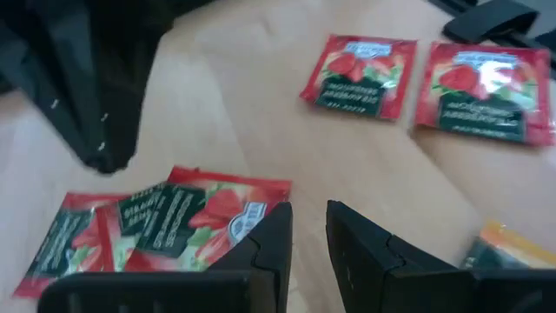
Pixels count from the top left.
How distant is the red sachet at pixel (483, 96) from the gripper fingertips?
A) 61 millimeters
B) 133 millimeters
=> B
